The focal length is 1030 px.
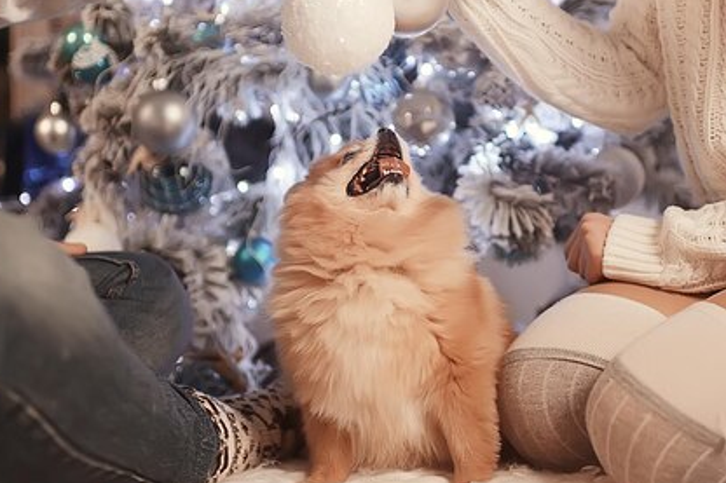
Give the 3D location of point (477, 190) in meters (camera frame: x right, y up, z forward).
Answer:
(0.16, 0.07, 1.46)

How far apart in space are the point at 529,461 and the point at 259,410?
295mm

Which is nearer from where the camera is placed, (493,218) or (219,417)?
(219,417)

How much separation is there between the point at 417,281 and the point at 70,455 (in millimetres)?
402

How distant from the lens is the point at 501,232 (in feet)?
4.80

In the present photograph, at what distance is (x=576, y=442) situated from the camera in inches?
40.8

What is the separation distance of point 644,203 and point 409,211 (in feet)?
2.13

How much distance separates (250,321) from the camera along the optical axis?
1599 millimetres

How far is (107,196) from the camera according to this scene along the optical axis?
154cm

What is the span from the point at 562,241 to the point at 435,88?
317mm

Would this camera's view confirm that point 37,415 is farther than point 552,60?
No

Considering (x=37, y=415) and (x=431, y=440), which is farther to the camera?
(x=431, y=440)

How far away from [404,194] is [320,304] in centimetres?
14

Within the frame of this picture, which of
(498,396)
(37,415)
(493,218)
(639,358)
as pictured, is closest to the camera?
(37,415)

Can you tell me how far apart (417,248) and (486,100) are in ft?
1.68

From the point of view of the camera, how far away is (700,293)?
1.07 meters

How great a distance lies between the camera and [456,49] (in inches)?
58.6

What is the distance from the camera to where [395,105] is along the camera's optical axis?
145cm

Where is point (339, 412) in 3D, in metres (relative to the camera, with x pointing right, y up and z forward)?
(-0.02, -0.17, 1.01)

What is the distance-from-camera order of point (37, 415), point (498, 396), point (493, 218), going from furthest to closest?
point (493, 218) > point (498, 396) > point (37, 415)

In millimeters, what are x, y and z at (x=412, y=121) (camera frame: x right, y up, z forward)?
(69, 166, 1419)

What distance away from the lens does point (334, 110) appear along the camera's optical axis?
59.7 inches

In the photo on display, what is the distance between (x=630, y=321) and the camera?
40.7 inches
